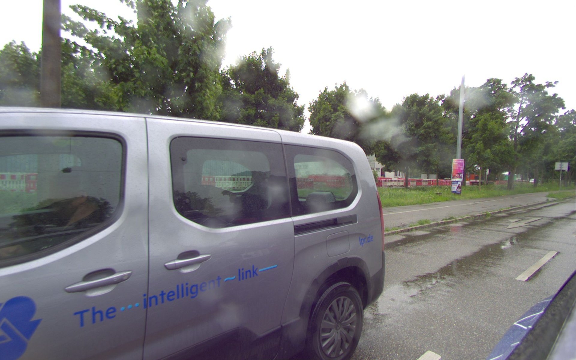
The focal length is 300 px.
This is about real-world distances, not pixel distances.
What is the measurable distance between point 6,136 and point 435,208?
49.5ft

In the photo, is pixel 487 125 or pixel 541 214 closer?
pixel 541 214

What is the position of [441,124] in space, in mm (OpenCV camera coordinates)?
(16804, -5411, 31906)

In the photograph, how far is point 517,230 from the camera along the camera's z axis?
895 cm

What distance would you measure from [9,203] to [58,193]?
17 centimetres

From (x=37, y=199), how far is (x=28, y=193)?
0.52ft

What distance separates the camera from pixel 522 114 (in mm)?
33008

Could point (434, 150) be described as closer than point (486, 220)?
No

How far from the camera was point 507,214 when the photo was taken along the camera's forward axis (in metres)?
13.6

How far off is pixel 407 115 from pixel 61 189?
34.7 m

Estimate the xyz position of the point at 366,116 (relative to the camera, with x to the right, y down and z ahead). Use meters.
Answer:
(3.59, -2.52, 13.02)

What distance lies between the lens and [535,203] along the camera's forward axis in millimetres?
19194

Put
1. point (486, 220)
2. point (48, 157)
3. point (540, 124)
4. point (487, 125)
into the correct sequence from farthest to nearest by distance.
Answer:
point (540, 124) → point (487, 125) → point (486, 220) → point (48, 157)

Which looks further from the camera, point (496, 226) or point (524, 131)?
point (524, 131)

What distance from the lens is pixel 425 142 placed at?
1227 inches

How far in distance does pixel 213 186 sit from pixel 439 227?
9.32m

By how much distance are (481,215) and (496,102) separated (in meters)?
25.1

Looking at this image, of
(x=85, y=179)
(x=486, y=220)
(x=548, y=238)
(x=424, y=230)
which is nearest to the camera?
(x=85, y=179)

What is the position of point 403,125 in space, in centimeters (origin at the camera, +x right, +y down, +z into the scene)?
(1310, -536, 3264)

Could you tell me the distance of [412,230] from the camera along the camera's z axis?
8.71m

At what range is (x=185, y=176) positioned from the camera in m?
1.58

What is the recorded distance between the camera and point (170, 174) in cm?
145

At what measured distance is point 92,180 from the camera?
4.75ft
